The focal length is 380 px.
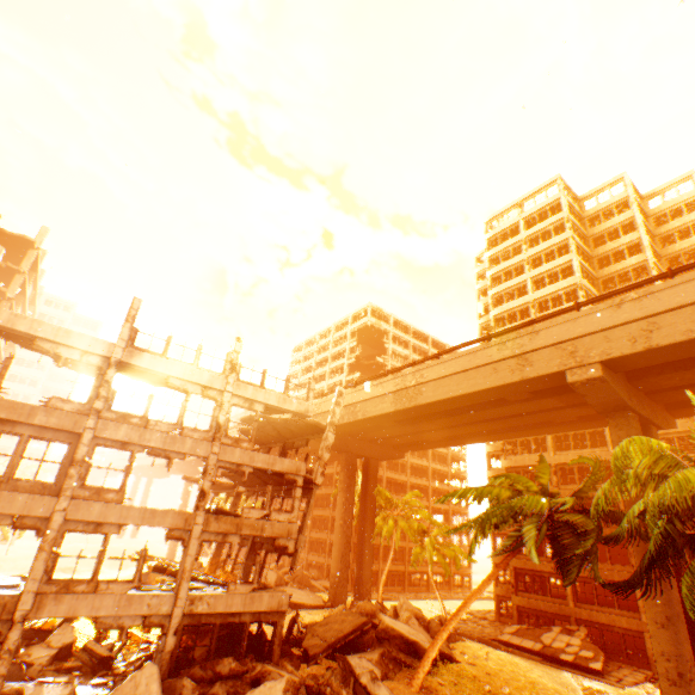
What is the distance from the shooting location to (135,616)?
13.7 m

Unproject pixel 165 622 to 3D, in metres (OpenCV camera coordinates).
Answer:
(-7.03, 10.66, 14.24)

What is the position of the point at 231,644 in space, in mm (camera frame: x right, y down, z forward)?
(-5184, 13248, 16431)

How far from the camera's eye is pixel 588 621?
29.3 m

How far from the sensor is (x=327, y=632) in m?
18.7

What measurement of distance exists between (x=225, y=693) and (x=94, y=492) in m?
8.79

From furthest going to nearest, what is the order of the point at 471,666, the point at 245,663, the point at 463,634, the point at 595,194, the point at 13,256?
the point at 595,194 → the point at 13,256 → the point at 463,634 → the point at 471,666 → the point at 245,663

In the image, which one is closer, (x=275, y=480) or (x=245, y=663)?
(x=245, y=663)

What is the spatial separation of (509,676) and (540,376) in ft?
54.4

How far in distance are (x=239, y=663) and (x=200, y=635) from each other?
5.92m

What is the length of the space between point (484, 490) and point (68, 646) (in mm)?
18702

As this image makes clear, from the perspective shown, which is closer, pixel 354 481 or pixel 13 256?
pixel 354 481

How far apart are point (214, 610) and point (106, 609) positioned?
4043mm

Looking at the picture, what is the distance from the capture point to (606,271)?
43.1 metres

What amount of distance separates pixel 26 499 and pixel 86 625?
11.2 metres

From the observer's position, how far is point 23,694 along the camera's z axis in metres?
11.4

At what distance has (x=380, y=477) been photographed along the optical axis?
54.7m

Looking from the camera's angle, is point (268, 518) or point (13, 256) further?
point (13, 256)

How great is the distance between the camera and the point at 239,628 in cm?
1832

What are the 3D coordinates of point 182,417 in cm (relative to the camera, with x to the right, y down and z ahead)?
(-745, 320, 1698)

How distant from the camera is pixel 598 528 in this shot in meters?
13.4

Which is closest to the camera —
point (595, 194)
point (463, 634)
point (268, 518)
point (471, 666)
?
point (268, 518)

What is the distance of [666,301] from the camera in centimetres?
1743
